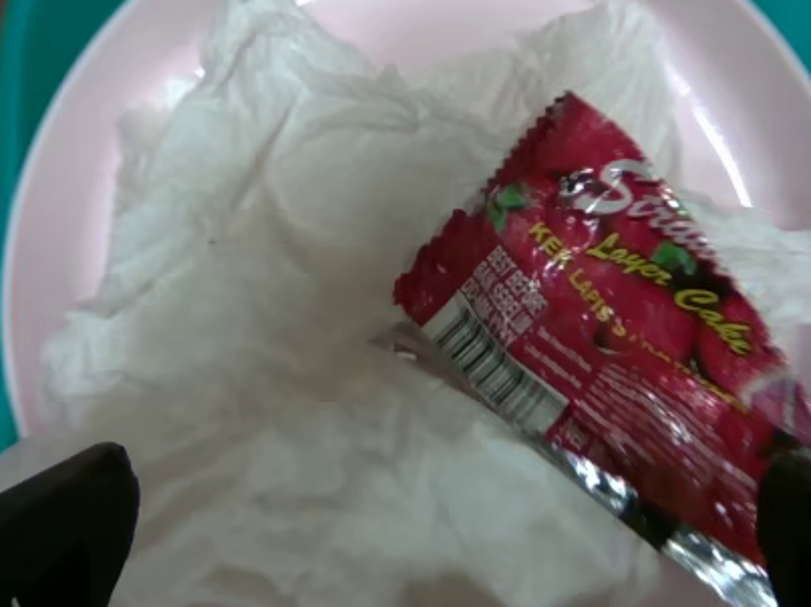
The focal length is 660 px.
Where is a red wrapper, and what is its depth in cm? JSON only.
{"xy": [566, 290], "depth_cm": 12.7}
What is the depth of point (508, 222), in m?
0.130
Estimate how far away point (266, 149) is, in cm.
15.7
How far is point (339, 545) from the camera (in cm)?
15.4
